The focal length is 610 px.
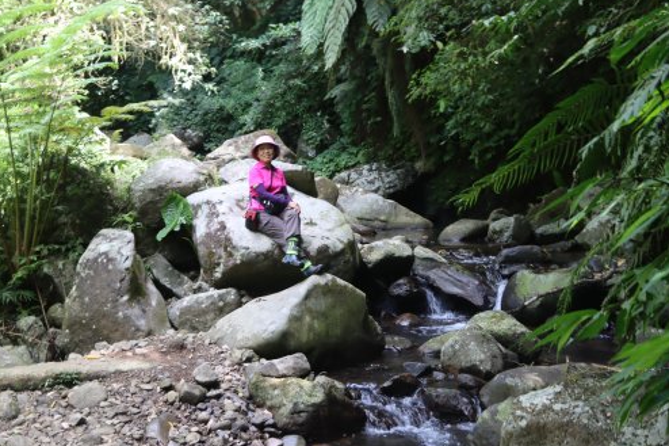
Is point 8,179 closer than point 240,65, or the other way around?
point 8,179

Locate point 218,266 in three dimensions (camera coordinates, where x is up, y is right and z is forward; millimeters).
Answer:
(-351, -940, 4958)

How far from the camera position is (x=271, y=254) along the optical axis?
4948mm

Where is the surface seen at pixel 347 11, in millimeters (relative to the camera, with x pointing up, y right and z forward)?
(1888, 115, 5406)

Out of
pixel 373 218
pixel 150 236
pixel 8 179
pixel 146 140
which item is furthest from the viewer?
pixel 146 140

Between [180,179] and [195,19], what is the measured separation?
4622 mm

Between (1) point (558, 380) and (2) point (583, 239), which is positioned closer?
(1) point (558, 380)

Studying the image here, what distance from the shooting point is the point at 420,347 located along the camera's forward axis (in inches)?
185

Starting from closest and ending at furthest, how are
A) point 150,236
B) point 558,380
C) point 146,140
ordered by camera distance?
point 558,380 → point 150,236 → point 146,140

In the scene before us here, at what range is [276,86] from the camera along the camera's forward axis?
1196 cm

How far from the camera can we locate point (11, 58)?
12.6ft

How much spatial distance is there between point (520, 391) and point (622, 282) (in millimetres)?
2901

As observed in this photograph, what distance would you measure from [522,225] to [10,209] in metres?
5.53

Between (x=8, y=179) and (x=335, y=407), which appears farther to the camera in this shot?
(x=8, y=179)

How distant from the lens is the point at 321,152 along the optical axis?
11.7 m

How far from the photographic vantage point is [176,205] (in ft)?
17.3

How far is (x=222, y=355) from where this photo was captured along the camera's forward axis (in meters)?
3.94

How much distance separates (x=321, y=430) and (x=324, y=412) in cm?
9

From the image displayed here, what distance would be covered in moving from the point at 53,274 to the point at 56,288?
0.10 m

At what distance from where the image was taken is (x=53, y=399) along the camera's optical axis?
3.26 meters

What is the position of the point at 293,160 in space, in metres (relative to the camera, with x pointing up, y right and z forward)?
(1.10, -0.73, 10.77)

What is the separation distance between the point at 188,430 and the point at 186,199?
8.44 feet

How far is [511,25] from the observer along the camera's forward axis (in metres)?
1.51
